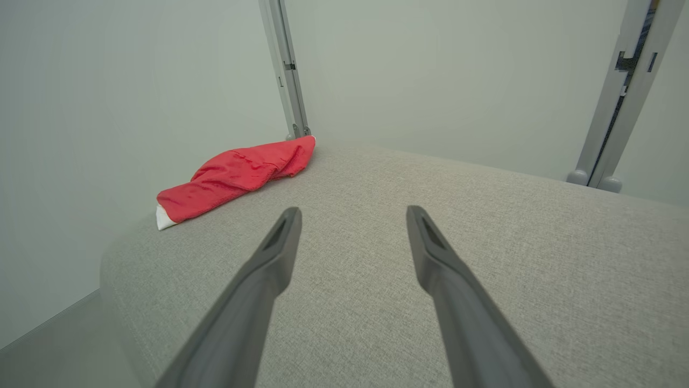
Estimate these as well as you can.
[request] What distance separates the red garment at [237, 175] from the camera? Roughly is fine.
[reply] 44 cm.
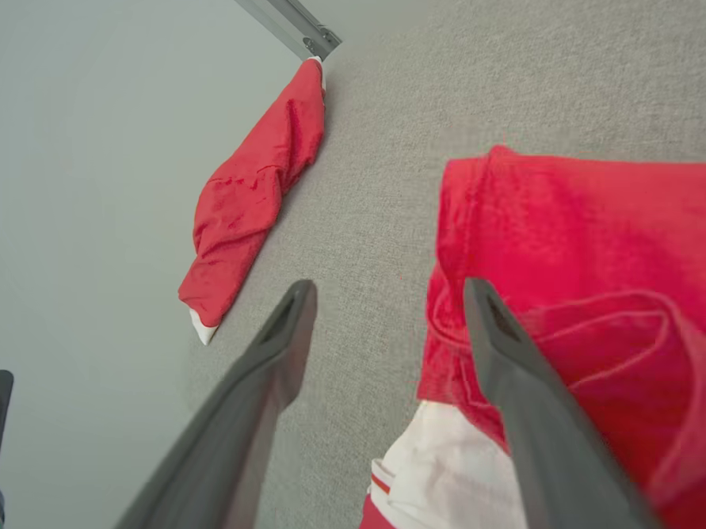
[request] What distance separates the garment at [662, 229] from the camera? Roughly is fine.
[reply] 11 cm.
